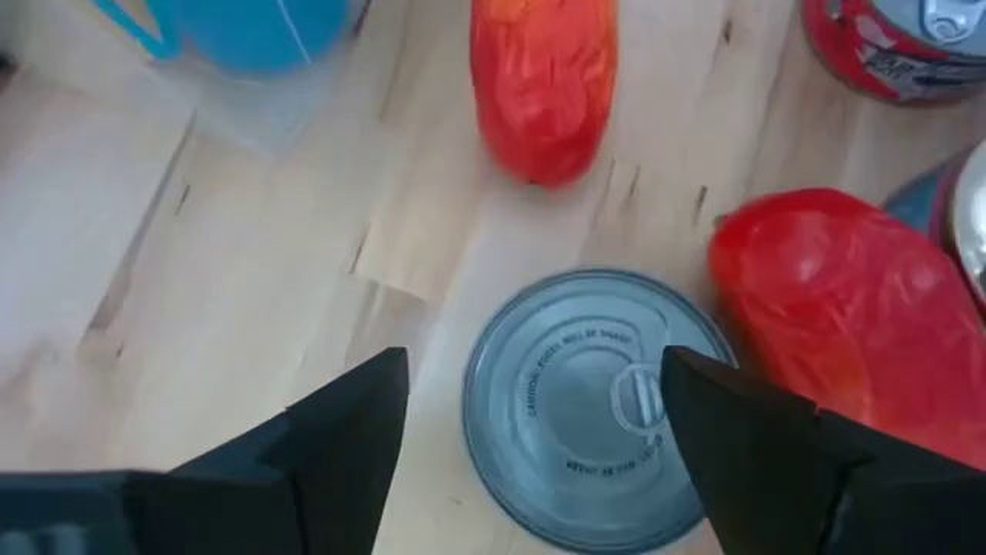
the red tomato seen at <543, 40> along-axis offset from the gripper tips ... 0.07m.
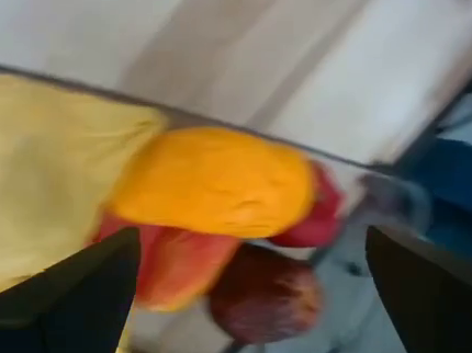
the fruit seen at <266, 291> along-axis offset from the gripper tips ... 0.10m.
